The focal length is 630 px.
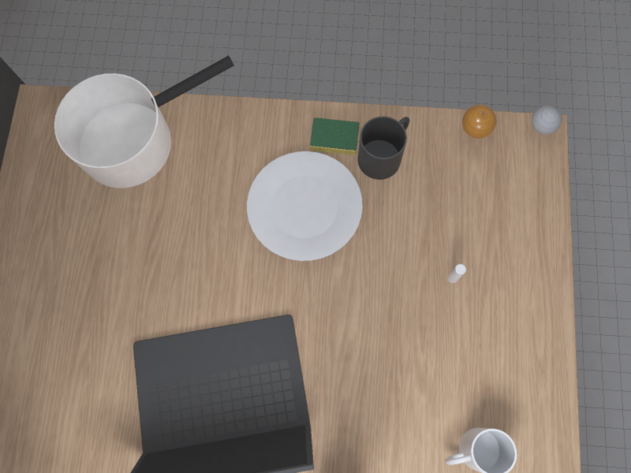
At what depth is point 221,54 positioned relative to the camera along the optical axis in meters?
2.34

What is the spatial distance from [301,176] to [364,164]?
0.13 metres

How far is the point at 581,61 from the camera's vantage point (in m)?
2.30

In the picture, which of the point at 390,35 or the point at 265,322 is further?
the point at 390,35

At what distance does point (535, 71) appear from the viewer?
7.529ft

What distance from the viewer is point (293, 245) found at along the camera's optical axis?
1232 millimetres

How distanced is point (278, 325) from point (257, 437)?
0.21m

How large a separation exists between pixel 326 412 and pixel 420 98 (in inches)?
56.70

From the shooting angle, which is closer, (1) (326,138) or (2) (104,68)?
(1) (326,138)

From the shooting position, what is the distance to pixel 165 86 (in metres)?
2.31

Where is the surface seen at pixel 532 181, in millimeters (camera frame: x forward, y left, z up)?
(1269, -440, 111)

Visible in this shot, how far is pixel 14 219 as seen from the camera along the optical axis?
1272 millimetres

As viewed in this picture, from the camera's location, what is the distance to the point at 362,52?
7.654 feet

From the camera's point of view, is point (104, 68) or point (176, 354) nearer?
point (176, 354)

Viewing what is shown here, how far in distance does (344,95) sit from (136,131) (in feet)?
3.68

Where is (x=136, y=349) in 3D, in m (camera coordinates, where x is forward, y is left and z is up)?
(1.182, 0.339, -0.214)

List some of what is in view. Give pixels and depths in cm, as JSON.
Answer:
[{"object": "sponge", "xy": [334, 135], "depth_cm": 127.4}, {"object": "laptop", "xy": [223, 400], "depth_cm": 115.1}, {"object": "cylinder", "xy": [457, 273], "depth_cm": 114.2}, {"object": "mug", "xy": [486, 451], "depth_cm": 112.5}]

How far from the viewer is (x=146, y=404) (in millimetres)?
1153
